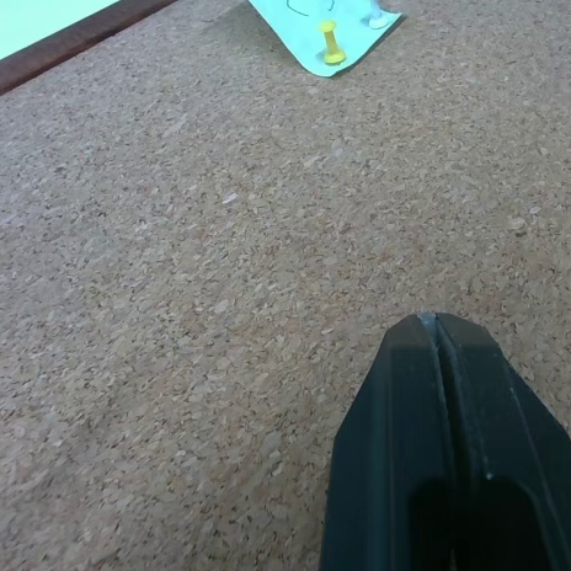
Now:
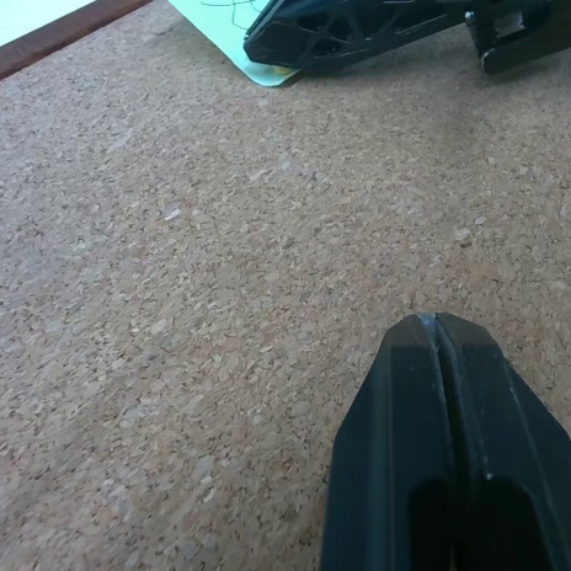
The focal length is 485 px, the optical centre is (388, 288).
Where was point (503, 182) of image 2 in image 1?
[557, 173]
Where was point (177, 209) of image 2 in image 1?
[234, 193]
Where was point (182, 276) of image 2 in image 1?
[242, 258]
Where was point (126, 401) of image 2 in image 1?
[193, 377]
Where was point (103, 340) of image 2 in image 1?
[169, 318]
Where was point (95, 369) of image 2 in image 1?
[162, 346]
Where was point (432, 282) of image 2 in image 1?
[489, 270]
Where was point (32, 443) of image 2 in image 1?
[107, 414]
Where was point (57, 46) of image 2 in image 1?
[110, 32]
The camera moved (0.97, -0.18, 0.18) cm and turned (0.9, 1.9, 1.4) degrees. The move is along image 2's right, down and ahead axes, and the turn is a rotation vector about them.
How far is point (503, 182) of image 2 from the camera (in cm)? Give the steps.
Same point in image 1: (557, 173)
Lens distortion: small
Corrected for the turn = (557, 173) rotated by (-0.9, -1.9, -1.4) degrees = (536, 178)
Parallax in x = 536 − 503 = 33 px
Pixels from centre = 536 − 388 = 148 px
Depth = (focal length × move right − pixels from centre × move ahead) / parallax = (485 × 0.97 − 148 × 0.18) / 33 = (470.45 − 26.64) / 33 = 443.81 / 33 = 13.4 cm
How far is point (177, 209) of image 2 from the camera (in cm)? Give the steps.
Same point in image 1: (234, 193)
Lens distortion: small
Corrected for the turn = (234, 193) rotated by (-0.9, -1.9, -1.4) degrees = (214, 204)
Parallax in x = 214 − 177 = 37 px
Pixels from centre = 214 − 388 = -174 px
Depth = (focal length × move right − pixels from centre × move ahead) / parallax = (485 × 0.97 − (-174) × 0.18) / 37 = (470.45 − (-31.32)) / 37 = 501.77 / 37 = 13.6 cm
